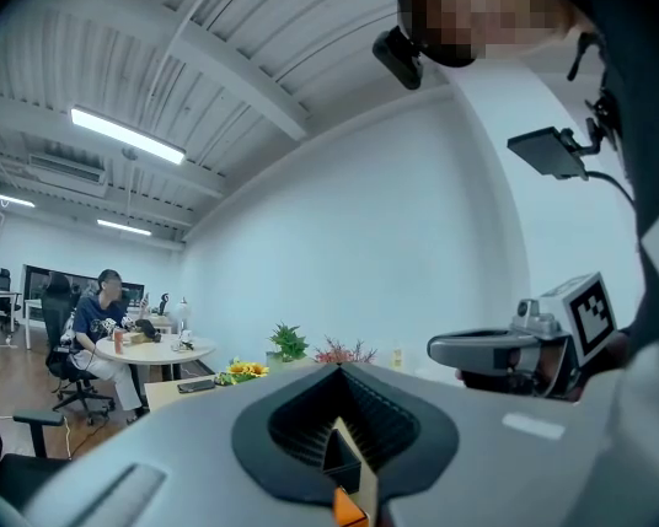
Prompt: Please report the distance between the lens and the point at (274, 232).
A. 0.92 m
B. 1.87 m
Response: B.

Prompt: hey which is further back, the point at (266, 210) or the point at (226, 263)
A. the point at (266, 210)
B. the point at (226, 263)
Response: B.

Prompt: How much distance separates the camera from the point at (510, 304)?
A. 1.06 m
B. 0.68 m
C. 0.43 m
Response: B.

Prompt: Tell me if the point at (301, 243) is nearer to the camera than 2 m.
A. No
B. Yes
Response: B.

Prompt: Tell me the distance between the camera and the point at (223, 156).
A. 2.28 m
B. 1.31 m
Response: A.

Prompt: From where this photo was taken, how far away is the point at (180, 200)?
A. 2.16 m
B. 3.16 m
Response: B.

